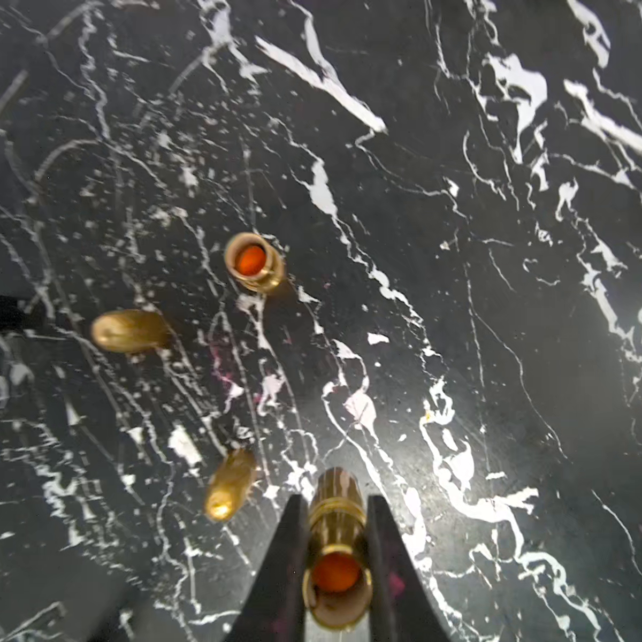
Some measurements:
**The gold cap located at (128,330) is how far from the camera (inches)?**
6.0

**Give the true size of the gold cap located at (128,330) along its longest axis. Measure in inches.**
1.4

